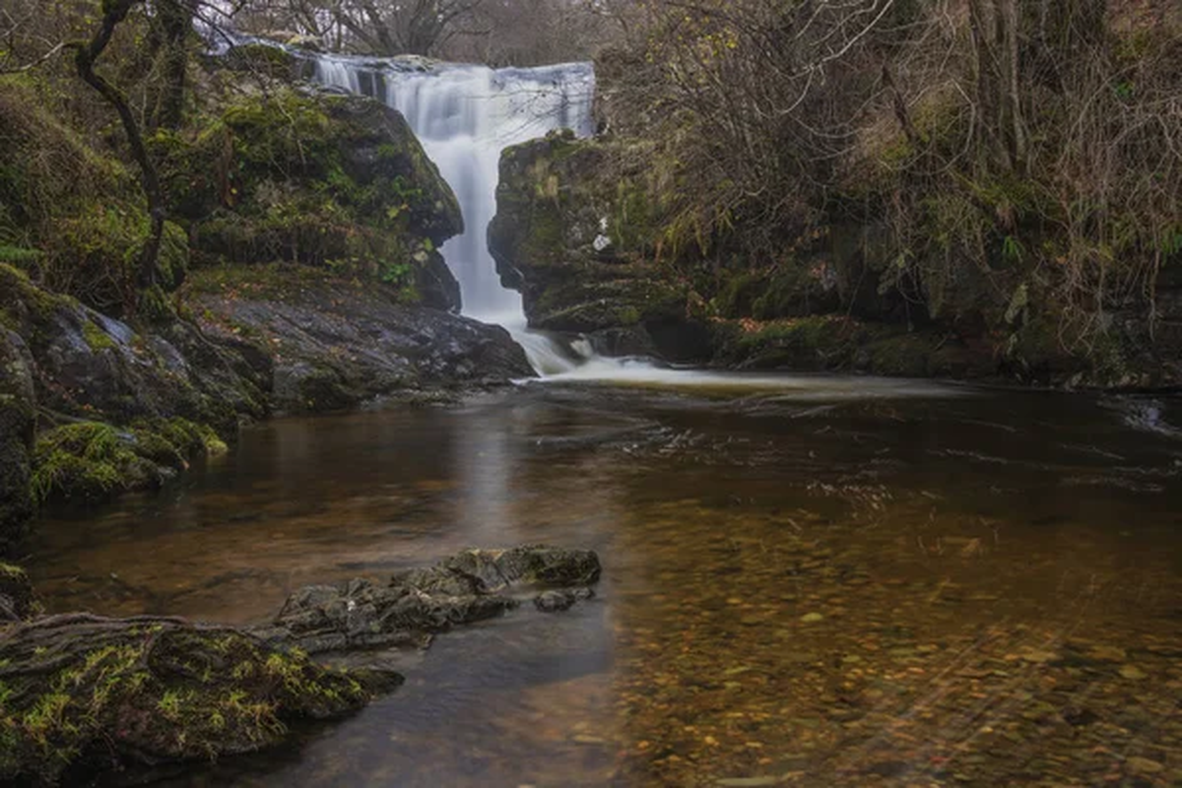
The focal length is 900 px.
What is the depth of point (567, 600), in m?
4.021
